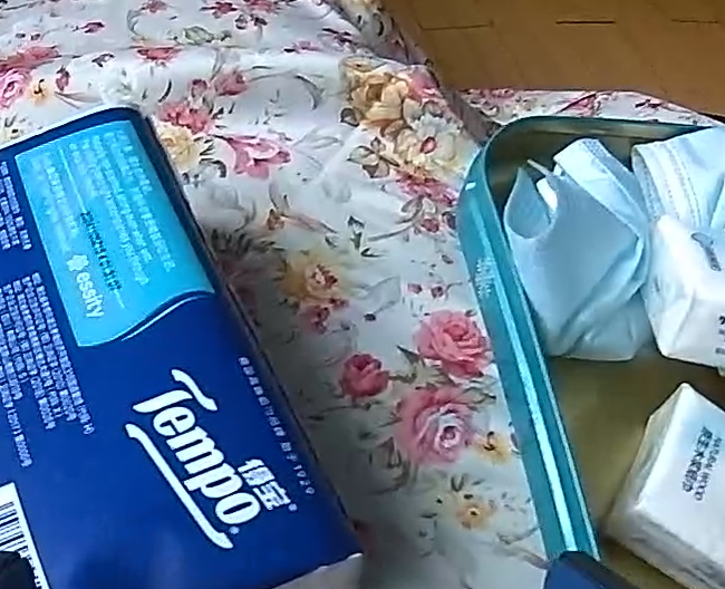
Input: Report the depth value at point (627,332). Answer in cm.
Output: 25.3 cm
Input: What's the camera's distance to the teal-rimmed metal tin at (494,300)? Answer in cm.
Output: 26.0 cm
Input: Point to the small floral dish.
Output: not in view
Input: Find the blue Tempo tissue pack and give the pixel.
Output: (98,378)
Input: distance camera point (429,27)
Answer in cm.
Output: 101.3 cm
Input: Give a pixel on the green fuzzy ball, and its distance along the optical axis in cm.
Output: not in frame
